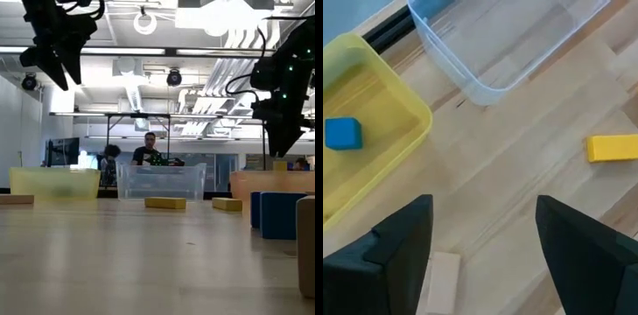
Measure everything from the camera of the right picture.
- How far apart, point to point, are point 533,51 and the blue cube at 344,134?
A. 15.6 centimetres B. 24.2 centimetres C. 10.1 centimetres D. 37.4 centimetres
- B.
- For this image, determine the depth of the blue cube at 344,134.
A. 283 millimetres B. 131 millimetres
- A.
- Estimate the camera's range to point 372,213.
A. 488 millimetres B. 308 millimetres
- B.
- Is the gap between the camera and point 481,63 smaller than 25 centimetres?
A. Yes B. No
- B.
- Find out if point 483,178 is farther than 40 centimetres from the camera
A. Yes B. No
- B.
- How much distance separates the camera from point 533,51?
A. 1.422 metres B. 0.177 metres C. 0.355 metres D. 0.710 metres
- C.
